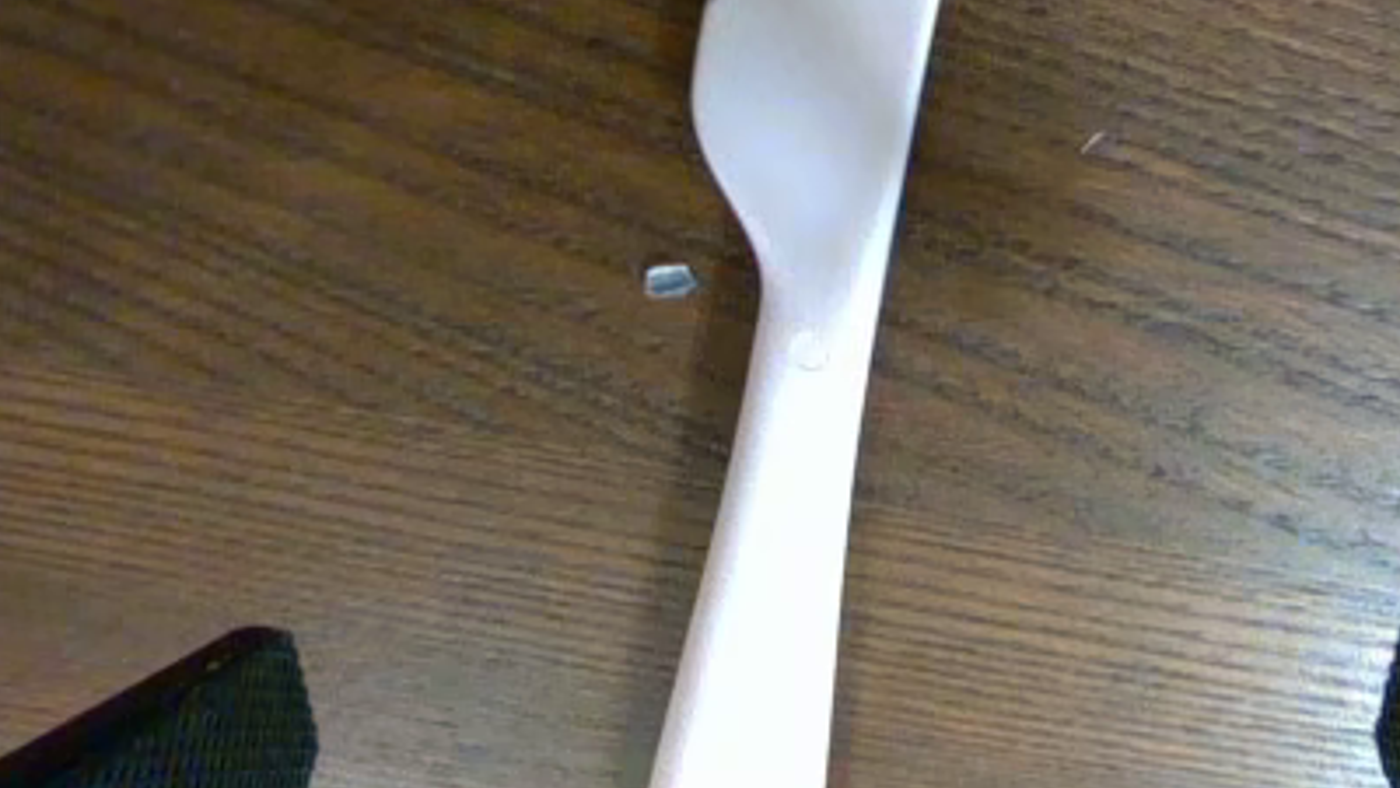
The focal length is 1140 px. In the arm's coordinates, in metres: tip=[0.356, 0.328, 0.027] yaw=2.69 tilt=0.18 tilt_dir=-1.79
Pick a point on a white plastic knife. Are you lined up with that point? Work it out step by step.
White plastic knife: at (824, 176)
Going straight down, the gripper lands at: (857, 511)
Offset right in the picture ≈ -0.004 m
Offset up in the picture ≈ 0.037 m
Picture right, in the arm's axes = (cos(yaw), sin(yaw)) = (cos(2.69), sin(2.69)) = (-0.900, 0.436)
Picture up, in the arm's axes = (-sin(yaw), cos(yaw)) = (-0.436, -0.900)
Move = offset right · picture right + offset up · picture up = -0.004 · (-0.900, 0.436) + 0.037 · (-0.436, -0.900) = (-0.013, -0.035) m
Goal = tip + move = (0.356, 0.328) + (-0.013, -0.035) = (0.343, 0.293) m
Length of the move = √((-0.013)² + (-0.035)²) = 0.037 m
Lined up (within 0.02 m)? 0.037 ≥ 0.02, so no
